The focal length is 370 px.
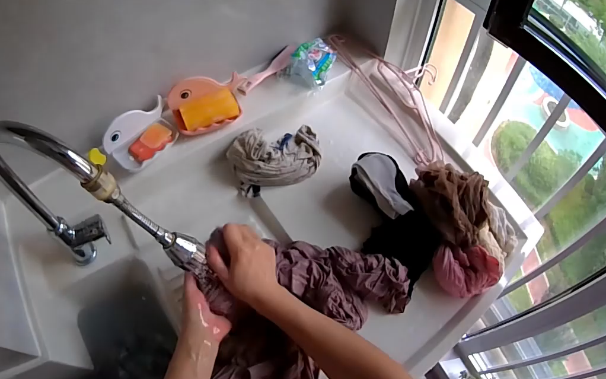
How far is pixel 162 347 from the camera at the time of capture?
0.619 m

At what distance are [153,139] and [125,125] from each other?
0.059m

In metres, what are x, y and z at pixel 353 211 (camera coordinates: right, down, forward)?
(0.092, 0.039, 0.658)

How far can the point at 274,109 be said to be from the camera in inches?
28.53

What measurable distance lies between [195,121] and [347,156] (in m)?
0.305

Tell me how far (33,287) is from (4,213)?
0.572ft

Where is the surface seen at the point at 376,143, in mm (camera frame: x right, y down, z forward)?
(158, -93, 760)

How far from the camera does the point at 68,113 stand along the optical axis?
52.7 cm

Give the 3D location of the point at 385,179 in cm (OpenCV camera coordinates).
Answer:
(14.4, -1.6, 62.4)

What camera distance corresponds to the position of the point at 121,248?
0.619 metres

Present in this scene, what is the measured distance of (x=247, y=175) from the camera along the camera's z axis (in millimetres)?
664

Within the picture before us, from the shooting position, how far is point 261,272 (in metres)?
0.502

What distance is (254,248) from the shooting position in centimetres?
51.2

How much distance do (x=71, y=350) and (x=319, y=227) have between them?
0.502 m

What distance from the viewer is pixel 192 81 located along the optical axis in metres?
0.652

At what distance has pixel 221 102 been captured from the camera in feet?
2.155
